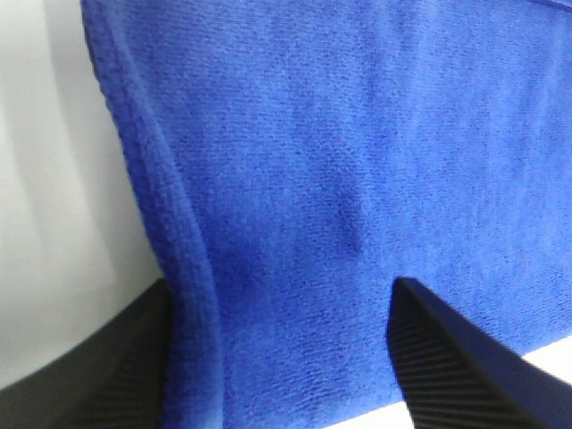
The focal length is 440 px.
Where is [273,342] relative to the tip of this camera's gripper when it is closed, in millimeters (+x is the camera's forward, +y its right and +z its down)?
(15, -3, 14)

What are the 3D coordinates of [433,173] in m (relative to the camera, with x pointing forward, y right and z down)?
(0.164, 0.055, -0.008)

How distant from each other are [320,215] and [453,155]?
0.064 meters

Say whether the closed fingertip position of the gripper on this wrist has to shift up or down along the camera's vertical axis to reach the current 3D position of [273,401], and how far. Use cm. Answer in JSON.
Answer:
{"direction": "down", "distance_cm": 3.2}

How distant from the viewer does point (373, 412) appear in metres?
0.157

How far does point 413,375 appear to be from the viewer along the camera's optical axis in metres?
0.104

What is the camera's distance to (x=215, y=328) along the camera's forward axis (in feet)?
0.403

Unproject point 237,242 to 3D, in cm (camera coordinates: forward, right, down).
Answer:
(12.4, -1.3, 1.3)

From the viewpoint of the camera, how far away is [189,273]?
0.112 meters

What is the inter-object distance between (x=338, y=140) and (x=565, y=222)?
13.7 cm

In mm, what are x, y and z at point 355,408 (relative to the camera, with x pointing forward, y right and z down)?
(152, 24, 73)

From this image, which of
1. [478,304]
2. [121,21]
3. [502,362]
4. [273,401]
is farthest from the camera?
[478,304]

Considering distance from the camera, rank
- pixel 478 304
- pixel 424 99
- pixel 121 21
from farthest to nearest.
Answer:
pixel 478 304 → pixel 424 99 → pixel 121 21

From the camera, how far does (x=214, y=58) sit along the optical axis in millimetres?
117

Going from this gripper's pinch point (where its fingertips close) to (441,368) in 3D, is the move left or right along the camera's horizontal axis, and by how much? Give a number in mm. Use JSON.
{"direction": "right", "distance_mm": 31}

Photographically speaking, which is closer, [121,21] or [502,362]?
[502,362]

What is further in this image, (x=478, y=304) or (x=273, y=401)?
(x=478, y=304)

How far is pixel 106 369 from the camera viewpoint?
0.075 m

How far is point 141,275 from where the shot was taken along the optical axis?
11.6 centimetres

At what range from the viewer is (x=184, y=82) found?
0.113 meters

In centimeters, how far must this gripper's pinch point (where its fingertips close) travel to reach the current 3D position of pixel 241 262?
1.8

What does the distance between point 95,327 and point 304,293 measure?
60 mm

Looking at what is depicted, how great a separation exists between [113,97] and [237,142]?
0.033 meters

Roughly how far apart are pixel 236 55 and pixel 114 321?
74 mm

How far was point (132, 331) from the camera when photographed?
0.088 metres

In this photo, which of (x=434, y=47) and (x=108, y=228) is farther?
(x=434, y=47)

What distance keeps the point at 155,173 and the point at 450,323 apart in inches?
2.93
